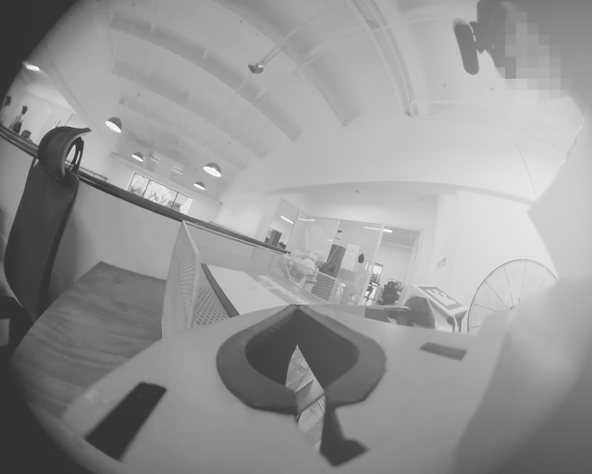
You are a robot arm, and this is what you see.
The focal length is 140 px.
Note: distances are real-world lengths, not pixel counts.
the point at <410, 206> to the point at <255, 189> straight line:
3.88 m.
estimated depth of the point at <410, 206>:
2.73 m.
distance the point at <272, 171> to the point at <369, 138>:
2.23 m.
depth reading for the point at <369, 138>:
1.72 m.
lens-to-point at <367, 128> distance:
1.78 m.
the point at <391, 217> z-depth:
2.98 m.
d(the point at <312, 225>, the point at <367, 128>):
3.02 m.
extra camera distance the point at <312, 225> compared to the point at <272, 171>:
1.21 m.
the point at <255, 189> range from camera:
3.46 m.
